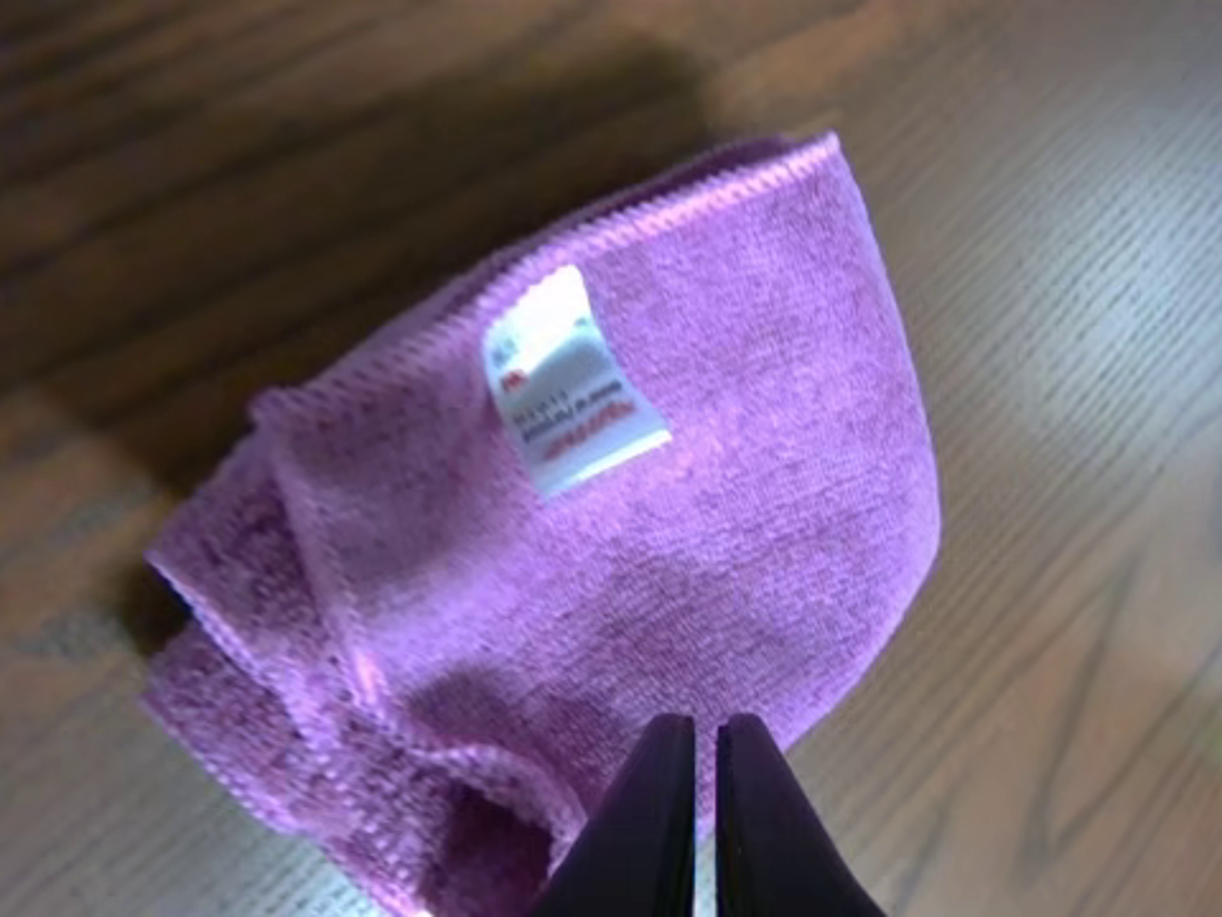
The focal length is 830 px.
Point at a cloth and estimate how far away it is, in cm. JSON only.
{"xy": [423, 666], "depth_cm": 12.3}
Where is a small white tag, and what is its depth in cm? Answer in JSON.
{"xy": [581, 421], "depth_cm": 12.7}
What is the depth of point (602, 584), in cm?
14.1
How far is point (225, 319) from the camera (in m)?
0.151
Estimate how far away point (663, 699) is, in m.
0.148
